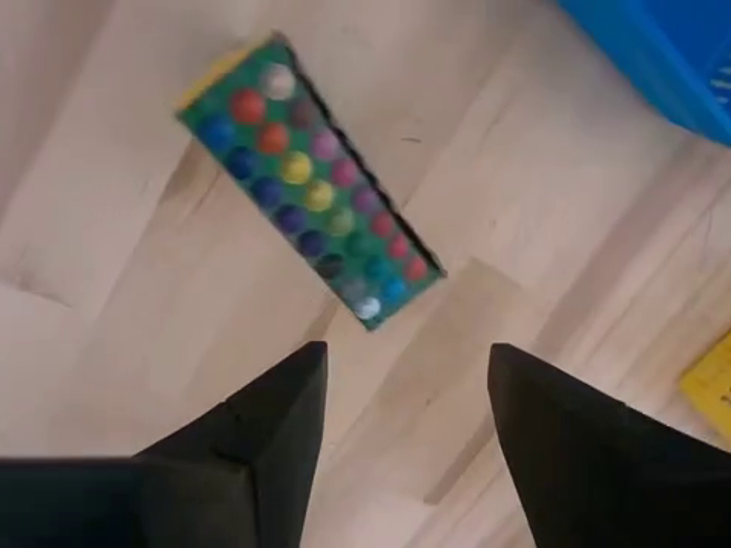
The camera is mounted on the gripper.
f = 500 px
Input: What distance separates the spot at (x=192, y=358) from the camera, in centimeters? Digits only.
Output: 22.8
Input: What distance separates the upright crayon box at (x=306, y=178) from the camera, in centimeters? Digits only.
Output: 10.9
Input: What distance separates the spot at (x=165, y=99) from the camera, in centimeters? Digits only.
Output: 18.3
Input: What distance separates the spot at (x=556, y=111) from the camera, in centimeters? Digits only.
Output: 22.6
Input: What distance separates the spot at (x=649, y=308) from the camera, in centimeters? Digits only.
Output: 29.5
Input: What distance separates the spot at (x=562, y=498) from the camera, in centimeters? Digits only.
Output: 7.4
